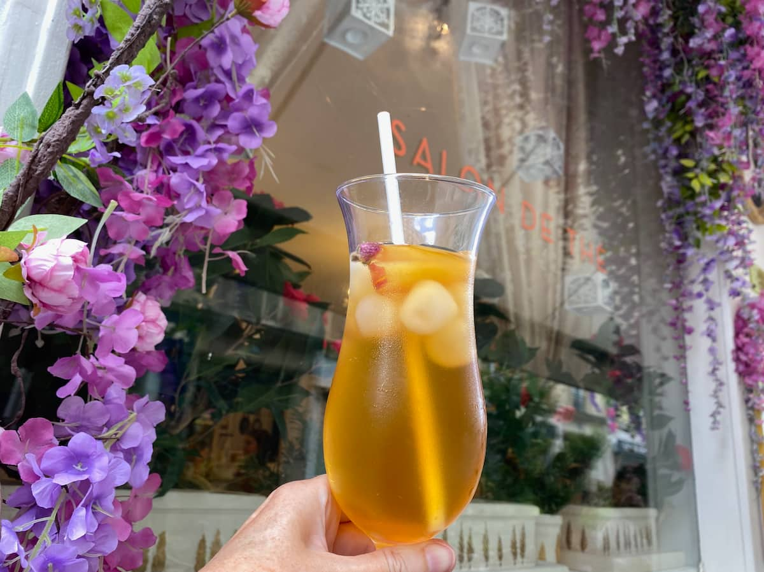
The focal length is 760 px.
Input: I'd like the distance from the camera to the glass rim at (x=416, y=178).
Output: 36.0 cm
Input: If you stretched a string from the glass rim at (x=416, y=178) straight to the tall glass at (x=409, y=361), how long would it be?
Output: 8.7 cm
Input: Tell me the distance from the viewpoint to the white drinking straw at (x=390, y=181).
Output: 35.9 cm
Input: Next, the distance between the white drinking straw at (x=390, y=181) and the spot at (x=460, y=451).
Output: 12.8 cm
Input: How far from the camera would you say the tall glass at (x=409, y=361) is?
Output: 34.4 cm
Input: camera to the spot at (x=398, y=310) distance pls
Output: 35.2 cm
